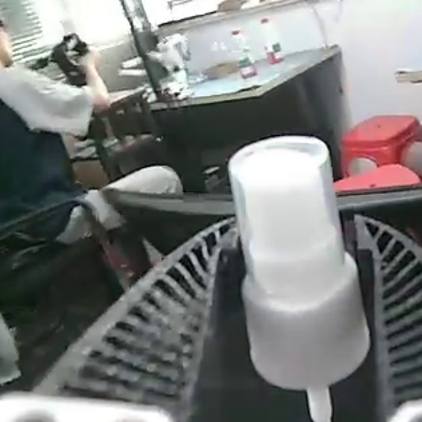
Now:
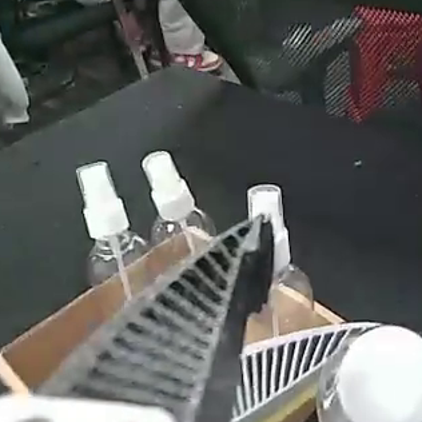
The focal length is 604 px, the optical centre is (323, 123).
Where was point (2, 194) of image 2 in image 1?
out of view
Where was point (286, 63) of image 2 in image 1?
hidden
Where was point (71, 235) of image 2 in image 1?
out of view
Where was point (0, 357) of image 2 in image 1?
out of view
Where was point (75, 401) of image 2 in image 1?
on the gripper
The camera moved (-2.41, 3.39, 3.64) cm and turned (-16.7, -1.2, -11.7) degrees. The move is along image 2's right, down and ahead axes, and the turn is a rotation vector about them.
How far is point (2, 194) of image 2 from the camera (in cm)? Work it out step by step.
In image 1: out of view, so can't triangulate
Depth ~ 59.3 cm
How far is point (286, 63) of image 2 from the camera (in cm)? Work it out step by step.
In image 1: hidden, so can't triangulate
Depth ~ 63.8 cm
